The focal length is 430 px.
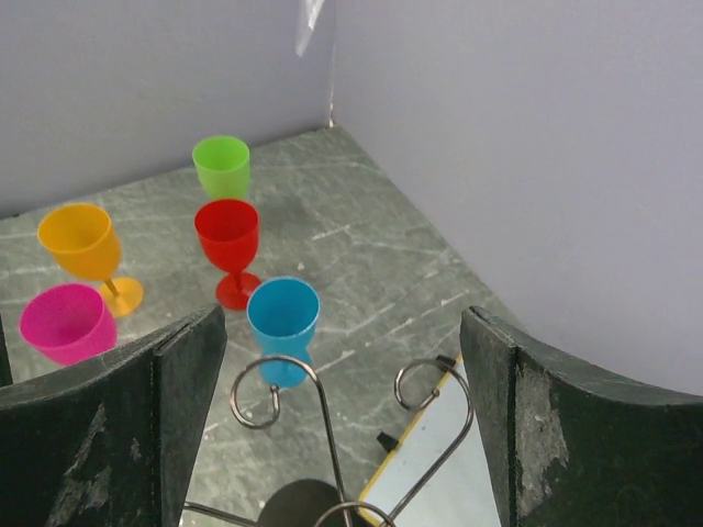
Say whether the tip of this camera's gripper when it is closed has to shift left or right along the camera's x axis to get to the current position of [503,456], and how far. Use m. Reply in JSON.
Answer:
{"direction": "right", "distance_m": 0.039}

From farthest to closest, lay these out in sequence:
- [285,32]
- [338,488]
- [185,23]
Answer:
[285,32], [185,23], [338,488]

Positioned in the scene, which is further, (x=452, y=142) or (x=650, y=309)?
(x=452, y=142)

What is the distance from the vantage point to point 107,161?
0.80m

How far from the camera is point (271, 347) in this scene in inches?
19.93

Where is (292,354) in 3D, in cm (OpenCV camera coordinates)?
(-8.2, 11.5, 53.0)

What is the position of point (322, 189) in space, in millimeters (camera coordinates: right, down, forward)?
(-75, -142, 867)

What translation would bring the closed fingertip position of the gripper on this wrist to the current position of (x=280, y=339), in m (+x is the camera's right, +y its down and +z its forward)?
(-0.086, 0.072, 0.335)

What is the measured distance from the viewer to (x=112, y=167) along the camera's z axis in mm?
812

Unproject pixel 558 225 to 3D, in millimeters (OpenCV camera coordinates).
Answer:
(273, -48, 592)

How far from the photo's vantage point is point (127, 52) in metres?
0.69

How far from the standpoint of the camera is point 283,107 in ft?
3.06

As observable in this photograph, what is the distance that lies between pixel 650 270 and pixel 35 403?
1.917 ft

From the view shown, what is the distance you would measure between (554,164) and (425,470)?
420 mm

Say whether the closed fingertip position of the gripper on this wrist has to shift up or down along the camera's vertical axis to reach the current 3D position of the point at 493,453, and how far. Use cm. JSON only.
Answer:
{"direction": "down", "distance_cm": 3.5}

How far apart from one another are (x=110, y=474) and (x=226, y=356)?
1.902 feet

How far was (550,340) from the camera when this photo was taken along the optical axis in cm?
68.7

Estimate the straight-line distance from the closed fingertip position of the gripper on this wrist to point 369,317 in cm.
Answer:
55.6

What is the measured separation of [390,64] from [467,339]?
733 millimetres

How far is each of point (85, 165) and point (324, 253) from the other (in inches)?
18.39

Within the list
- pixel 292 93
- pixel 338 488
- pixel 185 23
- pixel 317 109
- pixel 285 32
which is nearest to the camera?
pixel 338 488

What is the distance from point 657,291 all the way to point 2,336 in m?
0.87

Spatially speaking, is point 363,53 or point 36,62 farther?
point 363,53

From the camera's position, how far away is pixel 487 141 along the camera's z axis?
2.110ft

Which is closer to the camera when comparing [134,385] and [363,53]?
[134,385]

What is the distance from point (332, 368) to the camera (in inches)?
25.22

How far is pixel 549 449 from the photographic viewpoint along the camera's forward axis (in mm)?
79
